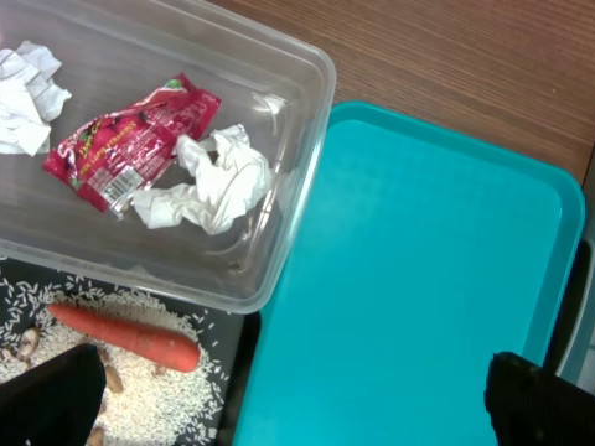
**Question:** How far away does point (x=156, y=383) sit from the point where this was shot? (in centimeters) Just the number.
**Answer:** 35.6

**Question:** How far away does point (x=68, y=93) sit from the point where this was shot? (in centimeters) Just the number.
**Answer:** 31.4

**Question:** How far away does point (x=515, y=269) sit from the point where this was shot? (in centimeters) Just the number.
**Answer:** 41.8

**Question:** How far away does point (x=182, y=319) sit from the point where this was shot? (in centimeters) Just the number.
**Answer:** 35.9

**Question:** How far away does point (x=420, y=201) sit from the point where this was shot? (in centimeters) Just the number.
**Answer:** 39.5

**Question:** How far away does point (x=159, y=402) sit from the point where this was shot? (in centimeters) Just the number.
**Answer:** 35.8

